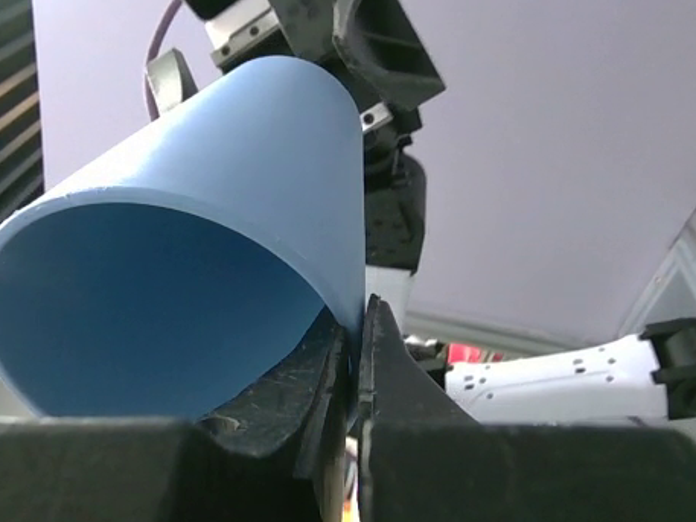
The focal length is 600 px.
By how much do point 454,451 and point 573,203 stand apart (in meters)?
0.80

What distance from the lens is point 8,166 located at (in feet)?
9.79

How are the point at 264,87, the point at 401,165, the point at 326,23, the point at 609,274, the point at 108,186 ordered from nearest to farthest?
the point at 108,186 → the point at 264,87 → the point at 326,23 → the point at 401,165 → the point at 609,274

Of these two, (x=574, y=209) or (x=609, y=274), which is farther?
(x=609, y=274)

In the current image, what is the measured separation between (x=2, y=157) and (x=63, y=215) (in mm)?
3108

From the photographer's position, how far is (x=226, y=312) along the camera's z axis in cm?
19.2

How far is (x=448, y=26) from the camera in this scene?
0.66m

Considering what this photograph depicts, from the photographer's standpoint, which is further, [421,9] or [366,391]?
[421,9]

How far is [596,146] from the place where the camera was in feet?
2.36

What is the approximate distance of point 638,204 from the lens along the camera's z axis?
2.499 ft

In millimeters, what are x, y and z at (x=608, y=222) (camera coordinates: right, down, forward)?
(351, -51, 785)

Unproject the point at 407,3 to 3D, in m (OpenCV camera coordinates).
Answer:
(0.066, -0.286, 0.648)

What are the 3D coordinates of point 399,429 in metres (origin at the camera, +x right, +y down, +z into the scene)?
(0.003, 0.010, 0.034)

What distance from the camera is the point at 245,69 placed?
0.19 metres

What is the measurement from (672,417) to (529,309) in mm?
390

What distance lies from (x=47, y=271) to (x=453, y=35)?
23.96 inches

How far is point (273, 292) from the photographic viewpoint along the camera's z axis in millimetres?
198

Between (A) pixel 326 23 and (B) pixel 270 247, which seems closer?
(B) pixel 270 247

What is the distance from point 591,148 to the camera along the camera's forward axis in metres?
0.72

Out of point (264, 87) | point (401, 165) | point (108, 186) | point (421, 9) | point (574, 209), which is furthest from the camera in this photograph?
point (574, 209)

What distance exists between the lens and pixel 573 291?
86.7cm

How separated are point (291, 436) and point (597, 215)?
79.5 cm
